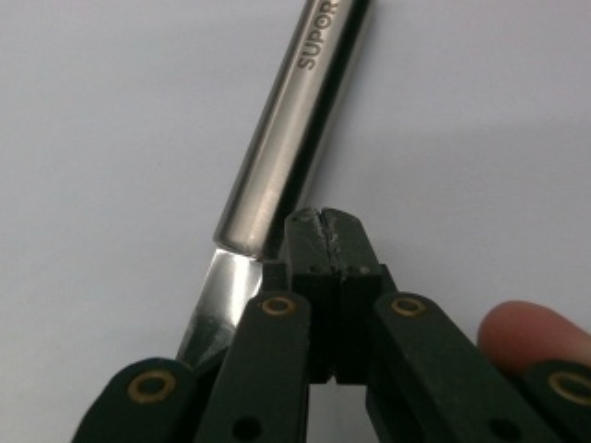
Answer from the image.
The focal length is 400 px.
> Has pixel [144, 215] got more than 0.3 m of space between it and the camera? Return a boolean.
false
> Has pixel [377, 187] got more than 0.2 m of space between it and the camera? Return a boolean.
false
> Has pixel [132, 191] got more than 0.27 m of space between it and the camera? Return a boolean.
false
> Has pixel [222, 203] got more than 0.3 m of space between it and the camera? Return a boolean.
false
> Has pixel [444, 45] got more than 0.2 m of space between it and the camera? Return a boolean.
false
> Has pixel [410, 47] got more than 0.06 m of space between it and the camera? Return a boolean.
true
